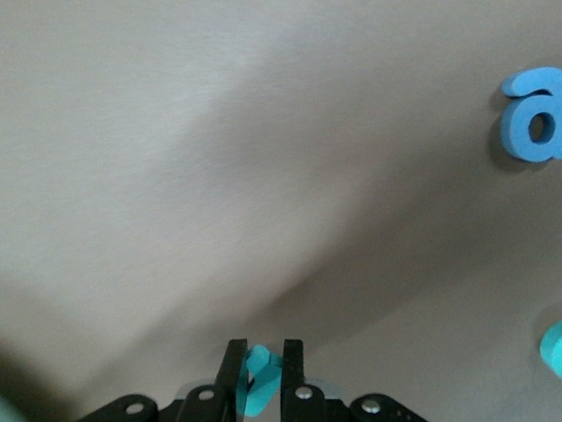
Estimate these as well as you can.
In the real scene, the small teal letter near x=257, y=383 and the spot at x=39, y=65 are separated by 14.5 centimeters, point to point.
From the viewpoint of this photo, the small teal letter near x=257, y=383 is 15.5 centimeters away.
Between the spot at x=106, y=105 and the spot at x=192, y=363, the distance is 11.1 centimeters.
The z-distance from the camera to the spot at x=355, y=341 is 16.8 centimeters.
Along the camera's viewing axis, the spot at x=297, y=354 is 14.7 centimeters out.
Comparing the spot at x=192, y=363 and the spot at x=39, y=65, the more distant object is the spot at x=192, y=363.
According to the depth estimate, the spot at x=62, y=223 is 16.0 centimeters from the camera.
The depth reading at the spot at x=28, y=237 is 16.2 centimeters.
